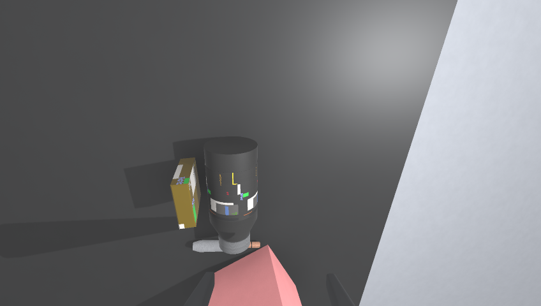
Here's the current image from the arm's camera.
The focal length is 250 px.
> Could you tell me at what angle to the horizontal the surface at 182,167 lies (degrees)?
90°
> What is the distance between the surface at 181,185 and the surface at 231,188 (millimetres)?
37mm
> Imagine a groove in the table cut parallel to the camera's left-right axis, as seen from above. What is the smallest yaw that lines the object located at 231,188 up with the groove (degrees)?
89°
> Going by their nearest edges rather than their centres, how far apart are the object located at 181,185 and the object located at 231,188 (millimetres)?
8mm
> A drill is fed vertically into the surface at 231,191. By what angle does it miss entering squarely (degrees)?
4°
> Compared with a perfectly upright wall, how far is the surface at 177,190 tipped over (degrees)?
90°
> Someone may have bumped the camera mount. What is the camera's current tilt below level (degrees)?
66°
